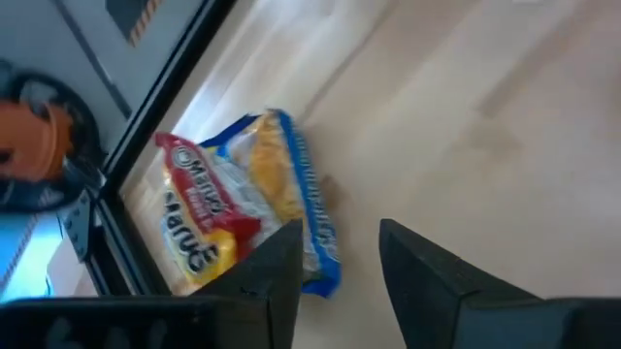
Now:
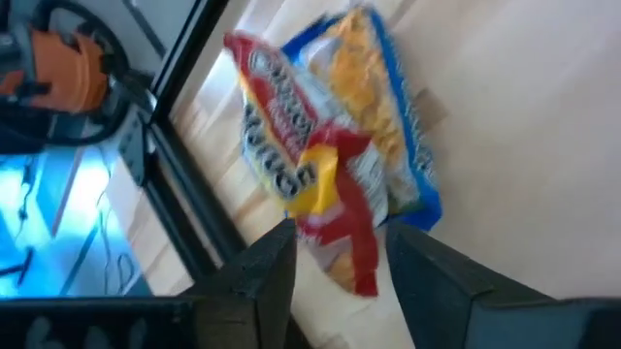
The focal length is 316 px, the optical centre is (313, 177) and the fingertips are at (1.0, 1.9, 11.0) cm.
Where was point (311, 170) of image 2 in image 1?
[215, 249]
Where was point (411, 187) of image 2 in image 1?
[314, 259]
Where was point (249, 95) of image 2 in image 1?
[171, 184]
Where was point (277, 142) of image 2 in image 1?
[194, 225]
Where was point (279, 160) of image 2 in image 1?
[192, 240]
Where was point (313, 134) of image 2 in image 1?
[215, 219]
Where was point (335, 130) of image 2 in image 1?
[232, 215]
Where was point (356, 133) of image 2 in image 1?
[257, 217]
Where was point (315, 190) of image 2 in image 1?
[216, 267]
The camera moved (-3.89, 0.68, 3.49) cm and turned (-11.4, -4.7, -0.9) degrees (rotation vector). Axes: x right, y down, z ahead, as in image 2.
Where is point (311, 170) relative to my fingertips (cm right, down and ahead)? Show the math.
In image 1: (215, 249)
Lens distortion: small
Corrected for the turn = (215, 249) rotated by (11.4, 4.7, 0.9) degrees = (244, 183)
Disparity in x = 244 - 311 = -67 px
Pixels from centre = 244 - 313 = -69 px
Depth = (focal length * move right - pixels from centre * move ahead) / disparity = (316 * (-3.89) - (-69) * 3.49) / (-67) = (-1229.24 - (-240.81)) / (-67) = -988.43 / (-67) = 14.8 cm
Right of the camera = (x - centre x) * depth / focal length = (311 - 313) * 14.8 / 316 = -0.1 cm
Down from the camera = (y - centre y) * depth / focal length = (170 - 177) * 14.8 / 316 = -0.3 cm
From the fingertips = (right, down, depth) - fingertips = (-0.1, -0.3, 14.8) - (1.0, 1.9, 11.0) = (-1.1, -2.2, 3.8) cm
Would the fingertips close on that exact spot? no
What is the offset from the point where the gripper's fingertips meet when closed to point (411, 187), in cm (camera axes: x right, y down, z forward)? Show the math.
In image 1: (314, 259)
Lens distortion: small
Corrected for the turn = (314, 259) rotated by (11.4, 4.7, 0.9) degrees = (339, 195)
Disparity in x = 339 - 411 = -72 px
Pixels from centre = 339 - 313 = 26 px
Depth = (focal length * move right - pixels from centre * move ahead) / disparity = (316 * (-3.89) - 26 * 3.49) / (-72) = (-1229.24 - 90.74) / (-72) = -1319.98 / (-72) = 18.3 cm
Right of the camera = (x - centre x) * depth / focal length = (411 - 313) * 18.3 / 316 = 5.7 cm
Down from the camera = (y - centre y) * depth / focal length = (187 - 177) * 18.3 / 316 = 0.6 cm
From the fingertips = (right, down, depth) - fingertips = (5.7, 0.6, 18.3) - (1.0, 1.9, 11.0) = (4.7, -1.3, 7.3) cm
Would the fingertips close on that exact spot? no
